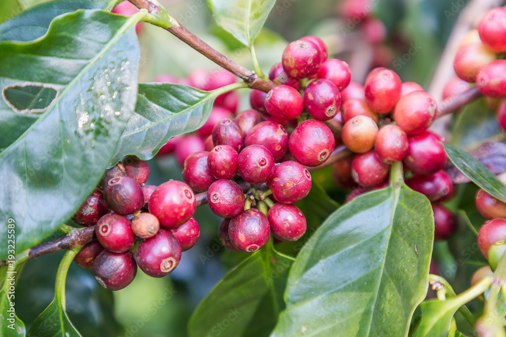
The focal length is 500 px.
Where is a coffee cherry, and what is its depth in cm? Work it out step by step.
Location: (172, 203)
Endpoints: (160, 224), (185, 184)
Size in the image = √((185 − 160)² + (224 − 184)²) = 47 px
Real size ≈ 1.4 cm
Distance from the camera = focal length × real size ÷ size in the image = 500 × 1.4 ÷ 47 = 14.9 cm
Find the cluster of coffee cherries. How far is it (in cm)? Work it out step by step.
Location: (135, 225)
Endpoints: (95, 276), (172, 180)
Size in the image = √((172 − 95)² + (276 − 180)²) = 123 px
Real size ≈ 3.7 cm
Distance from the camera = focal length × real size ÷ size in the image = 500 × 3.7 ÷ 123 = 15.0 cm
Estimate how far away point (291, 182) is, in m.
0.16
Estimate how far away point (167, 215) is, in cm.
14.9
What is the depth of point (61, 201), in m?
0.14
